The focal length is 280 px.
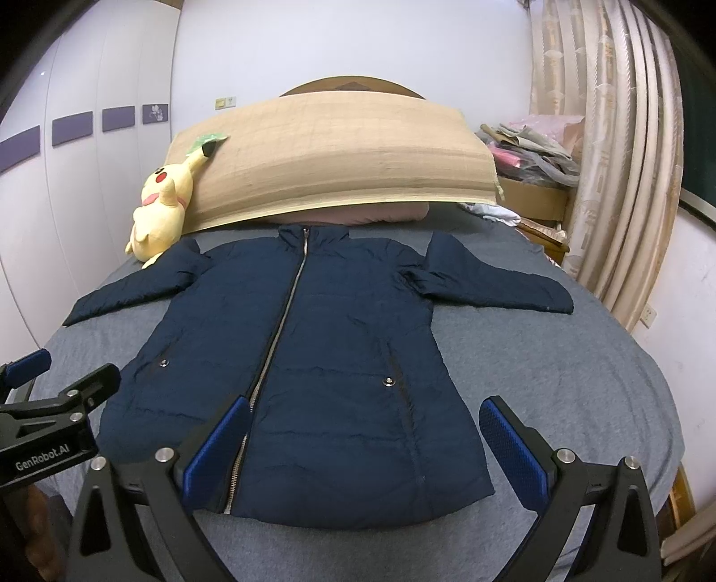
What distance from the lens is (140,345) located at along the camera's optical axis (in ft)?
1.106

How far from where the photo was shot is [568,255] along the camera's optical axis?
1159mm

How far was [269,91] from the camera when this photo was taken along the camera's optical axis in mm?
1330

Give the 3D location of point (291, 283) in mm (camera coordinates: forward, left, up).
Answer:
(485, 128, 59)

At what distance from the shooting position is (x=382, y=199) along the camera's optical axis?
2.343 feet

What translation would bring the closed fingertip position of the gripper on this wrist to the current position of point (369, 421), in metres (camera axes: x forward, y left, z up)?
(0.130, -0.007, -0.069)

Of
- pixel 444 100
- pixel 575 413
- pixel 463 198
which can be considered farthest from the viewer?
pixel 444 100

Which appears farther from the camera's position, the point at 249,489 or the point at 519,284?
the point at 519,284

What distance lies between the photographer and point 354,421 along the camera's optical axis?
25.8 centimetres

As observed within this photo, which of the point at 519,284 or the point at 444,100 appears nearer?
the point at 519,284

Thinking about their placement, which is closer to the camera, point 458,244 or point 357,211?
point 458,244

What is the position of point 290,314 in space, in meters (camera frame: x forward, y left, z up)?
(0.409, 0.109, 0.001)

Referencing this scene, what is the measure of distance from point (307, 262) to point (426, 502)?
1.562 feet

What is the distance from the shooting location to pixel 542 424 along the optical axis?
0.271 meters

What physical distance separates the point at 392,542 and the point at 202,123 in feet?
4.066

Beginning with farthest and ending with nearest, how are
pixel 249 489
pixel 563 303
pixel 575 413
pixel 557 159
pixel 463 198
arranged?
pixel 557 159
pixel 463 198
pixel 563 303
pixel 575 413
pixel 249 489

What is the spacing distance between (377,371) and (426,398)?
66 millimetres

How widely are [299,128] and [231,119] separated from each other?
305 millimetres

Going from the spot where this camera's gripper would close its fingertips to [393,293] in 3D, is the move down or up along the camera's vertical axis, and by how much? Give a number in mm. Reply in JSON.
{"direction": "up", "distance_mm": 74}

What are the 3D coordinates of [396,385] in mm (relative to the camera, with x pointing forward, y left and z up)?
(302, -39, -79)

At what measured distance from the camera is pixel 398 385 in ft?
0.993

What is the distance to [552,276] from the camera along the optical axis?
63.7 centimetres

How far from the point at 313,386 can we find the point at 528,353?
32.9 centimetres

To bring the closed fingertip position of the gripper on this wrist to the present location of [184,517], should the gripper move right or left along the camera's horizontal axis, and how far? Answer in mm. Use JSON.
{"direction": "left", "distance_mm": 43}

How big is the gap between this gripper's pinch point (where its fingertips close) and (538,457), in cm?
8.5

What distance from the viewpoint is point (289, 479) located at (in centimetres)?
20.2

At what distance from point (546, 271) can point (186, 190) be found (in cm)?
106.4
